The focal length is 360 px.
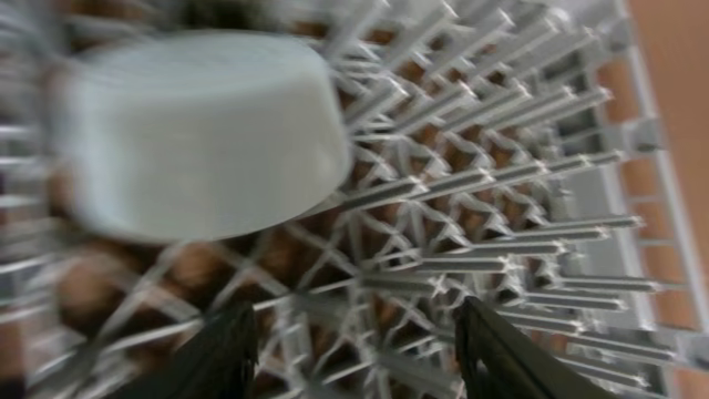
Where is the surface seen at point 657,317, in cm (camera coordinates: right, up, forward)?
(27.6, -10.8, 32.1)

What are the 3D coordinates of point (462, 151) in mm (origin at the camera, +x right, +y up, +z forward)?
(97, 41, 314)

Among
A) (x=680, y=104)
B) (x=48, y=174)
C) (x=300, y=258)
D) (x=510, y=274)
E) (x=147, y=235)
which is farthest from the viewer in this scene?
(x=680, y=104)

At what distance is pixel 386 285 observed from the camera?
9.83 inches

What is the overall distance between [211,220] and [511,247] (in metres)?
0.215

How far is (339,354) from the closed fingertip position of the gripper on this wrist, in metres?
0.161

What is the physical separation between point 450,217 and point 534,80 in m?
0.190

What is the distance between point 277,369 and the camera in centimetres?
21.9

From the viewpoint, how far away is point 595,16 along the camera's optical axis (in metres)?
0.335

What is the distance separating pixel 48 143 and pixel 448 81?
0.286 metres

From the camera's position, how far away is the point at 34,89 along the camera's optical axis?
18.3 centimetres

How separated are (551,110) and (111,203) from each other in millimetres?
354

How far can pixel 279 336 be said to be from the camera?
0.728 ft

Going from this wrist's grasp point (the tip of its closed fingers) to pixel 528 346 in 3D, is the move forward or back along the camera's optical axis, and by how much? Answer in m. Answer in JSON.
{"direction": "back", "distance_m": 0.023}

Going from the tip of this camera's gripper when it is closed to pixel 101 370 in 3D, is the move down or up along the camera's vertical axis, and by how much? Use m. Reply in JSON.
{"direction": "down", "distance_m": 0.052}

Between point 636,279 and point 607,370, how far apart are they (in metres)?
0.076

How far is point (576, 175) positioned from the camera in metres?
0.356

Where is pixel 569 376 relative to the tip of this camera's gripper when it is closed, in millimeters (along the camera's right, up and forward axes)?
(38, 4, -33)

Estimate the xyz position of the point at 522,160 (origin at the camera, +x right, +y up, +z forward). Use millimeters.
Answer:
(163, 36, 341)

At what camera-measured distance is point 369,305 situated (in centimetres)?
25.4

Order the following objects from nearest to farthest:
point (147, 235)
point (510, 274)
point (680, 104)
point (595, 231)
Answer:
point (147, 235) < point (595, 231) < point (510, 274) < point (680, 104)

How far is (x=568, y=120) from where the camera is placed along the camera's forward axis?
1.193ft

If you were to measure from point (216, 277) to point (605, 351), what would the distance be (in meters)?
0.334

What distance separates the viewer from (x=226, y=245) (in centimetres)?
21.7

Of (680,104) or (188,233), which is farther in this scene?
(680,104)

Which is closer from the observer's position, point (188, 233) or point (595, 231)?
point (188, 233)
